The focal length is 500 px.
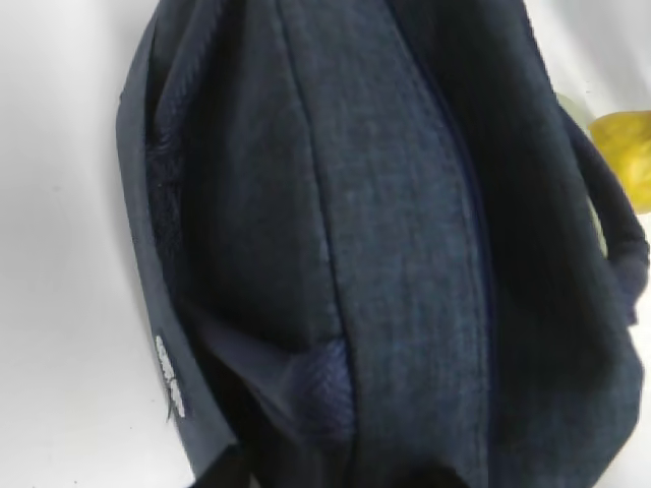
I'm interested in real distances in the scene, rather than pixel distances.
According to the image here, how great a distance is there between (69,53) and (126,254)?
0.136 meters

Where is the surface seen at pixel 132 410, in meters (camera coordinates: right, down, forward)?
(-0.107, 0.101, 0.280)

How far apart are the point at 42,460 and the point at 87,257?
10.8 cm

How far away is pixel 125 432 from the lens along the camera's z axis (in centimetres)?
27.6

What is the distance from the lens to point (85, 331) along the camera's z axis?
0.284 m

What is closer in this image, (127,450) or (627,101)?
(127,450)

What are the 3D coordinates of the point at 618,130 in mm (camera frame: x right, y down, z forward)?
(181, -60, 312)

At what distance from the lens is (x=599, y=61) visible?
0.461m

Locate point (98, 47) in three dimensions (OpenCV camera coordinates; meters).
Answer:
(-0.148, -0.118, 0.328)

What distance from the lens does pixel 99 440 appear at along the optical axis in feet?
0.891

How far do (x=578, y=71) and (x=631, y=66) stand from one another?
0.066 m

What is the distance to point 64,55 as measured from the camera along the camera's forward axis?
32.0 cm

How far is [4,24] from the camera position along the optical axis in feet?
1.030

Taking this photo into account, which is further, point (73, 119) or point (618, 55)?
point (618, 55)

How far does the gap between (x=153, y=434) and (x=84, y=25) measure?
25.9 cm

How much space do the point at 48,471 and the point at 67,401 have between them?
3.5cm

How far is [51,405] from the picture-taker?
27.0 cm

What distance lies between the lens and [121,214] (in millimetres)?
306

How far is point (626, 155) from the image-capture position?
30.4cm

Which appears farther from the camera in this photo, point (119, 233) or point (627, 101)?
point (627, 101)

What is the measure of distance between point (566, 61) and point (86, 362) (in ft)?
1.458
